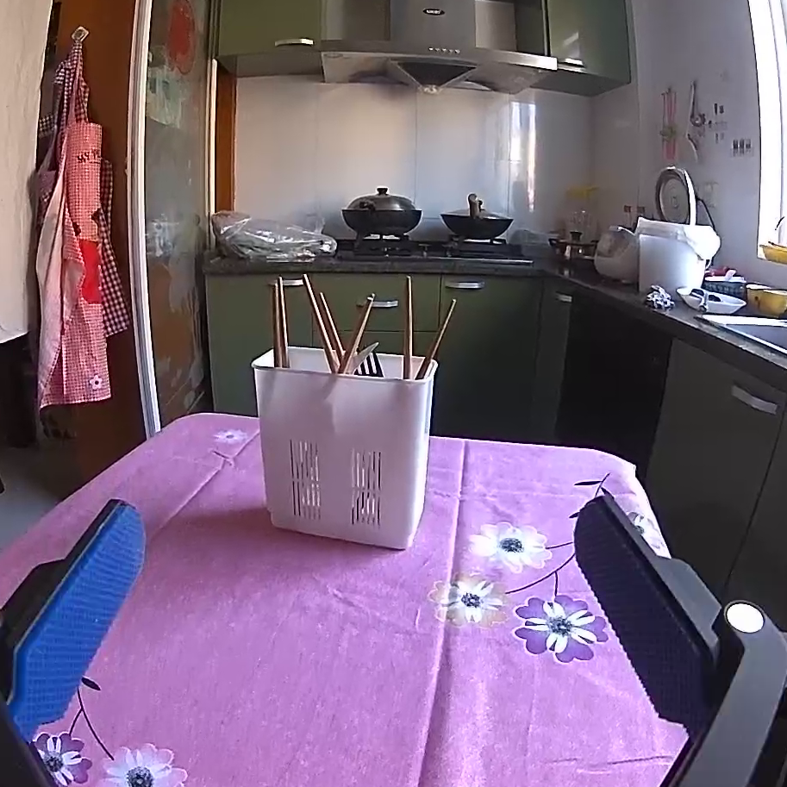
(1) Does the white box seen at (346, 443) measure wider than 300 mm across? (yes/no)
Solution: No.
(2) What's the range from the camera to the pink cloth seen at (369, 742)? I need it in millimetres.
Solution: 250
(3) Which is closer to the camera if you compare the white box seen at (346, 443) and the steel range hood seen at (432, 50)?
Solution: white box
